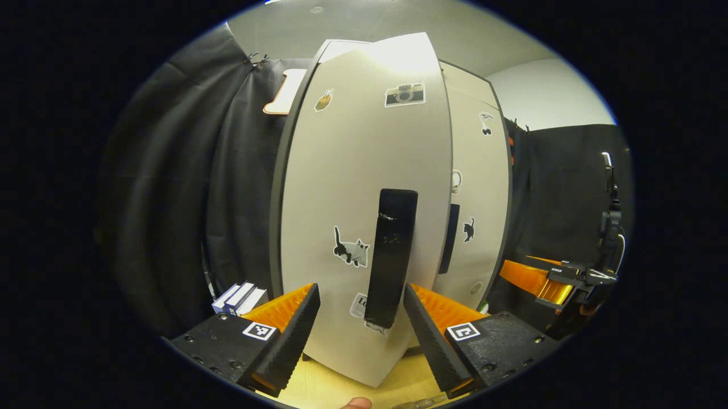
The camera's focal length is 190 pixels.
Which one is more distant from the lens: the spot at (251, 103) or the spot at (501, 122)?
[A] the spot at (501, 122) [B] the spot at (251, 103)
B

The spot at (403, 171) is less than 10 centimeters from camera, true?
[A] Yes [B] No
B

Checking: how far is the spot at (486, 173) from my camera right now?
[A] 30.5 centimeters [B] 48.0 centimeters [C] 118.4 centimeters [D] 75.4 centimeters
A

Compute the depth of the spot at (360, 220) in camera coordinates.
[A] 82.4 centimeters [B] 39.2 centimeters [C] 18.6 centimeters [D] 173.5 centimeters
C

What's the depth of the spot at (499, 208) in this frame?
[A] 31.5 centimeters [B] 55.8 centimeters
A

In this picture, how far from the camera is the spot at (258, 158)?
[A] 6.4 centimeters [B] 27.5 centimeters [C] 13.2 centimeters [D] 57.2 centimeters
D

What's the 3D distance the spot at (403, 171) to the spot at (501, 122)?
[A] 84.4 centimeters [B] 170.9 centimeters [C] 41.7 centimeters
C

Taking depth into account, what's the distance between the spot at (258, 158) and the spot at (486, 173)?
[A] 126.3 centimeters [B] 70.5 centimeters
B

